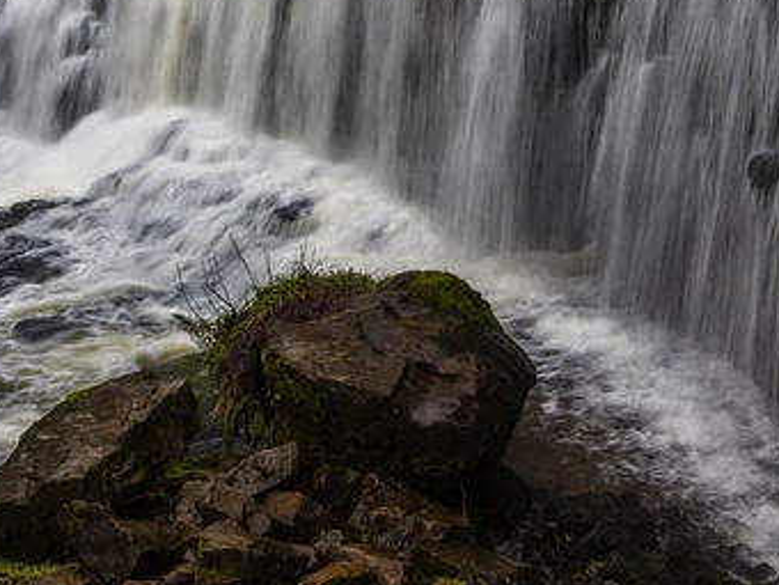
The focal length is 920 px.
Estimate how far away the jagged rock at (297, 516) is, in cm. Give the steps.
Opposite edges: (266, 517), (336, 517)
Physical size ≈ 27.8 cm
Apparent size = 336 - 266 = 70 px
Depth = focal length × physical size / apparent size = 920 × 27.8 / 70 = 365.4 cm
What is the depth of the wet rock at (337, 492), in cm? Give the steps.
Opposite edges: (312, 489), (362, 489)
Physical size ≈ 21.0 cm
Apparent size = 362 - 312 = 50 px
Depth = focal length × physical size / apparent size = 920 × 21.0 / 50 = 386.4 cm
